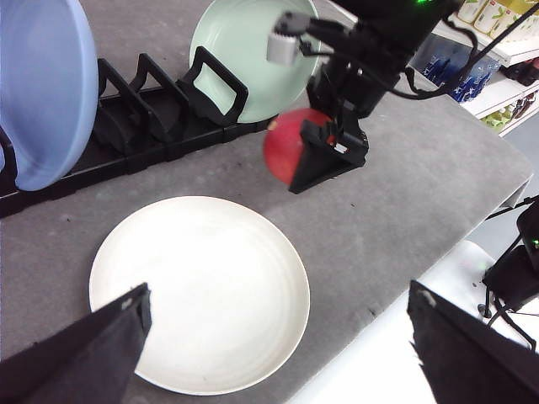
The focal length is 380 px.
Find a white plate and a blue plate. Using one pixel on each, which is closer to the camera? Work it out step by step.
White plate: at (225, 275), depth ≈ 39.6 cm
Blue plate: at (49, 58), depth ≈ 34.6 cm
Compare the depths: 34.6 < 39.6
Answer: blue plate
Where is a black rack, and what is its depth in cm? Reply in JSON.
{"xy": [145, 128], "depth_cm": 42.7}
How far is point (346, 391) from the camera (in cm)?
36.5
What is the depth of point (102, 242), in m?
0.379
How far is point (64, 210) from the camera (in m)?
0.388
